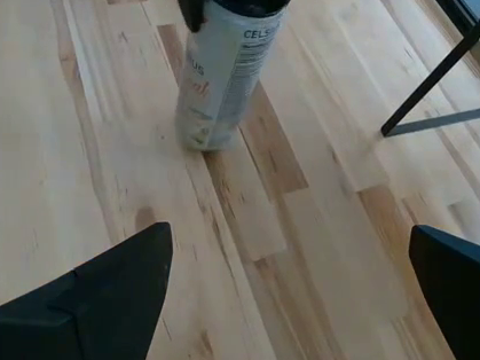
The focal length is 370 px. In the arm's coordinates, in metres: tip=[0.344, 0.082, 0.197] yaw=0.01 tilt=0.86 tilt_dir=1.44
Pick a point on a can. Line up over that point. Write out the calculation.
Can: pixel (227, 49)
Where the gripper would land: (235, 321)
Gap right in the image ≈ -0.024 m
Gap up in the image ≈ 0.149 m
Image right, in the arm's axes = (cos(yaw), sin(yaw)) = (cos(0.01), sin(0.01)) = (1.000, 0.010)
Image up, in the arm's axes = (-sin(yaw), cos(yaw)) = (-0.010, 1.000)
Move = gap right · image right + gap up · image up = -0.024 · (1.000, 0.010) + 0.149 · (-0.010, 1.000) = (-0.025, 0.149) m
Target = tip + move = (0.344, 0.082) + (-0.025, 0.149) = (0.319, 0.231) m
Length of the move = √((-0.025)² + 0.149²) = 0.151 m
Already lined up (within 0.02 m)? 0.151 ≥ 0.02, so no
